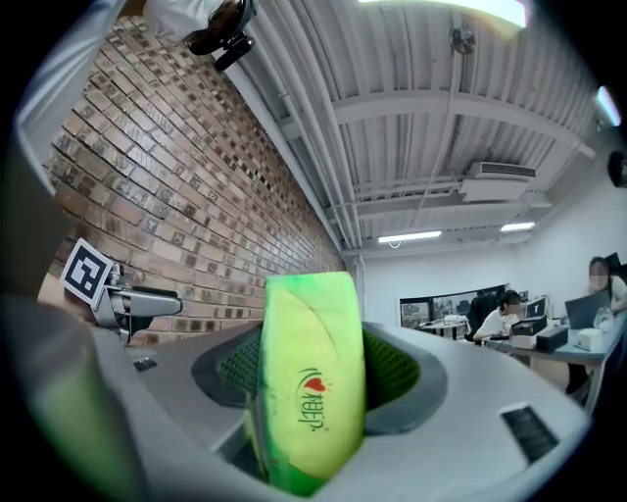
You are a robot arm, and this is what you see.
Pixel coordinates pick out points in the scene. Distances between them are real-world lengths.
* **direct distance pixel (222, 123)–pixel (441, 311):** 4.83m.
* **dist pixel (393, 202) to pixel (322, 206):** 1.25m.
* **pixel (222, 123) camera depth:** 0.58m.
* **distance from camera to pixel (272, 305):** 0.09m.
* **distance camera to pixel (441, 311):** 2.83m.
